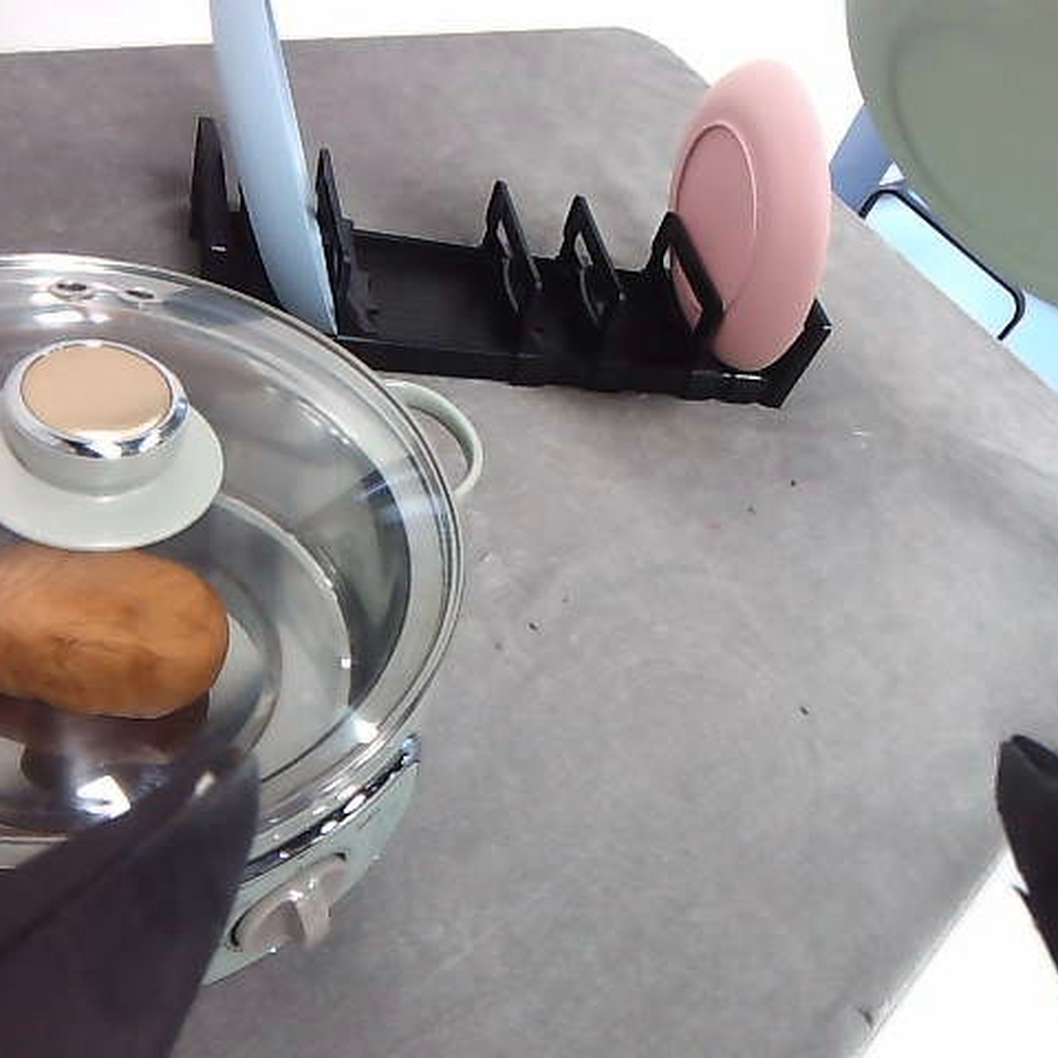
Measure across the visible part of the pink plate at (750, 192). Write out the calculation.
Actual span ≈ 17.9 cm
Edges: (725, 78), (785, 349)
Apparent span = √((785 − 725)² + (349 − 78)²) = 278 px
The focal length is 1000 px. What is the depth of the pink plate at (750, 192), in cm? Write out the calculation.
Distance from the camera = focal length × actual span / apparent span = 1000 × 17.9 / 278 = 64.4 cm
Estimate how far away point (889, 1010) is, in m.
0.485
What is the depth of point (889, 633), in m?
0.657
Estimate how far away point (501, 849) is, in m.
0.459
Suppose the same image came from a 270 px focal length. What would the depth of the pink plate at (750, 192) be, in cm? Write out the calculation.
Distance from the camera = focal length × actual span / apparent span = 270 × 17.9 / 278 = 17.4 cm
